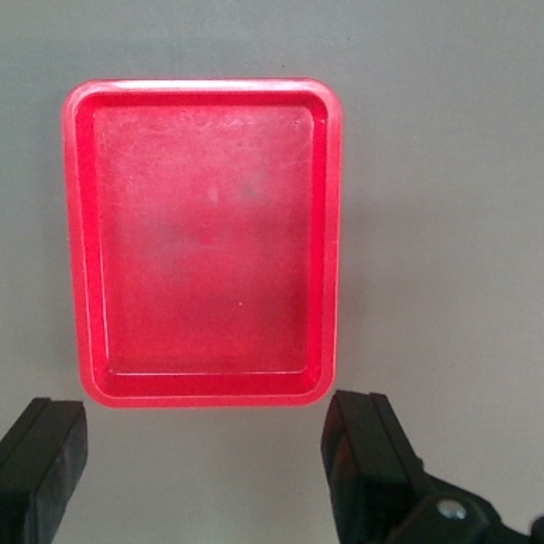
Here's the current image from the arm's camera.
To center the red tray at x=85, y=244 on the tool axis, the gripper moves 144 millimeters left and 4 millimeters up.
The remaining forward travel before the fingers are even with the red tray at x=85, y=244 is 384 millimeters.
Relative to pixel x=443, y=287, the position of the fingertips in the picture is lower.
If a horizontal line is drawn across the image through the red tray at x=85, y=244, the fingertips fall below it.
